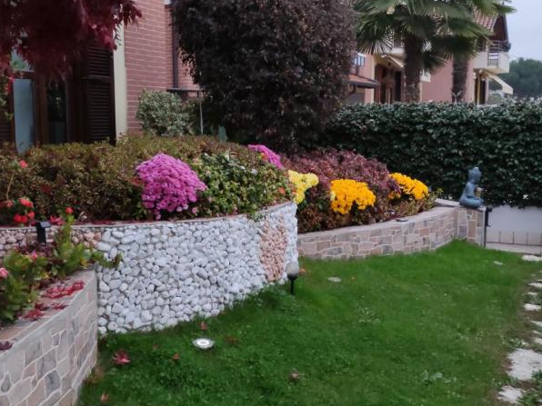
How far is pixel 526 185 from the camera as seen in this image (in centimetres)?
1303

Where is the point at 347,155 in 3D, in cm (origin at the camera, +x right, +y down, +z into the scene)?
(133, -82, 1224)

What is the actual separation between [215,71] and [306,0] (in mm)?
1671

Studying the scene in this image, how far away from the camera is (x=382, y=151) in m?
13.7

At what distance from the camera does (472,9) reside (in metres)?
16.2

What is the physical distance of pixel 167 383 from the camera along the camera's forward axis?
4850mm

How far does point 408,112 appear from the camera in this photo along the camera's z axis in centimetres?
1342

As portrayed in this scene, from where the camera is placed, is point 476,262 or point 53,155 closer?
point 53,155

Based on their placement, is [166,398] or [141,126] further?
[141,126]

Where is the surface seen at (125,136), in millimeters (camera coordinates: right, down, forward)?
(-1691, -769, 7963)

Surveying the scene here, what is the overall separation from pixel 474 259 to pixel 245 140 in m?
3.90

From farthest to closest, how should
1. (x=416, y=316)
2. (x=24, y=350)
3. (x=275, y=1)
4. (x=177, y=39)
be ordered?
(x=177, y=39), (x=275, y=1), (x=416, y=316), (x=24, y=350)

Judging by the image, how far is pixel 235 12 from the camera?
32.9 ft

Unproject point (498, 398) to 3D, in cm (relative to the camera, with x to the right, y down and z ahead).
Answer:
(172, 148, 538)

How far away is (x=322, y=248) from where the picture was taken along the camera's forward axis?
29.7ft

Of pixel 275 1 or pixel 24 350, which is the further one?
pixel 275 1

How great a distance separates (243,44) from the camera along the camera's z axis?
1024 centimetres

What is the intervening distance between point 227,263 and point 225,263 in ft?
0.14

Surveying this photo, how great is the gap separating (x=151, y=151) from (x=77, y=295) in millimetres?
2185

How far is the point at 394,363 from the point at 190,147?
2.92 metres

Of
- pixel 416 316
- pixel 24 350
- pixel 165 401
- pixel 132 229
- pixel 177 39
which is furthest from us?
pixel 177 39

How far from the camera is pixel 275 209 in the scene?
7123mm

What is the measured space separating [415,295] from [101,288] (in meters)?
3.85
